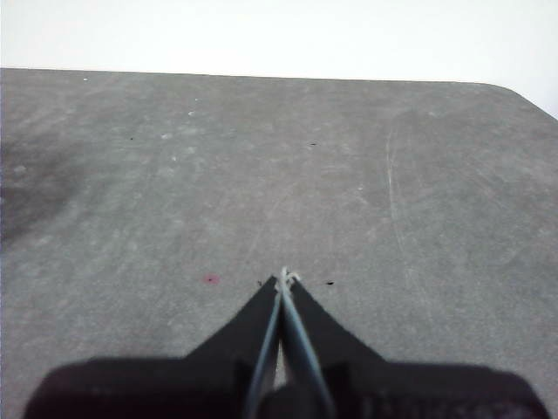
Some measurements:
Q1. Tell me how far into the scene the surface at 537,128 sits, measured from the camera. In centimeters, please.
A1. 56.0 cm.

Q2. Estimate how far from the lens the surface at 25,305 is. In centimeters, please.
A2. 26.7 cm.

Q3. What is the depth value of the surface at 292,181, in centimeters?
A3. 41.7 cm.

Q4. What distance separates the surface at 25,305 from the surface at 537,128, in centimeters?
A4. 63.4 cm.

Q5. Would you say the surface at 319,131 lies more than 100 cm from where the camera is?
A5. Nope.

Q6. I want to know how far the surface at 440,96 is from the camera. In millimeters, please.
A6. 666 mm.

